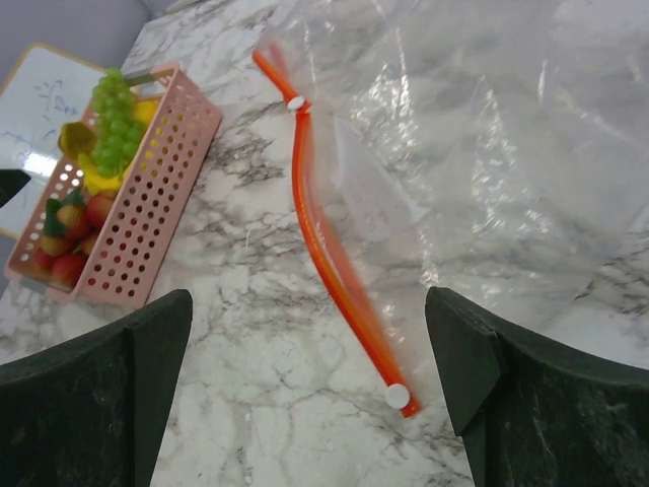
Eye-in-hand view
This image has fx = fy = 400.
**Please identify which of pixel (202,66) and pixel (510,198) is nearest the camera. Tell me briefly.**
Pixel (510,198), by the look of it.

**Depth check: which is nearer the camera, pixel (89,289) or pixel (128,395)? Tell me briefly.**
Looks like pixel (128,395).

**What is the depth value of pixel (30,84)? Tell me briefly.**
Around 0.637 metres.

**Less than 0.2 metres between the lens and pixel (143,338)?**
Yes.

